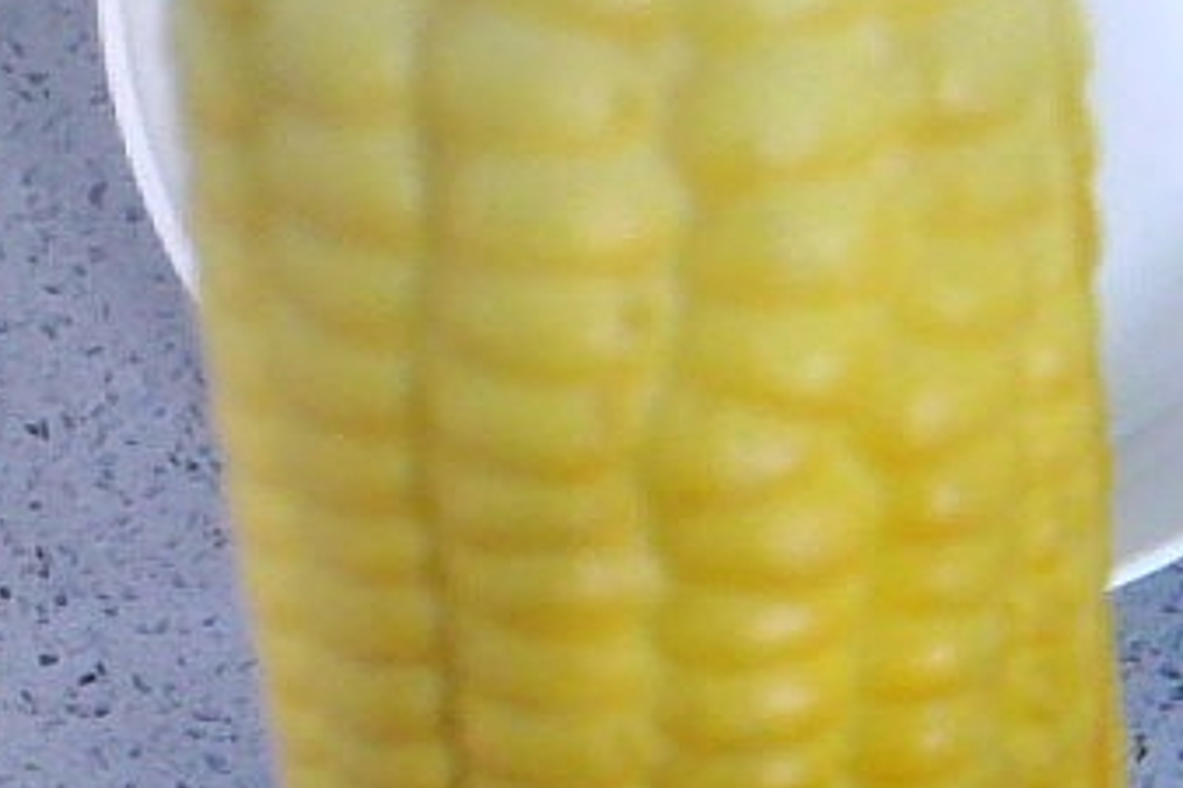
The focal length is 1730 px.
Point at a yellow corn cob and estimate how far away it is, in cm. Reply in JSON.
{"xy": [645, 229], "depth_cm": 7.0}
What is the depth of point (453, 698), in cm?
7.9
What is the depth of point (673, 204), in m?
0.070
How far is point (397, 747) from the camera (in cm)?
8.0
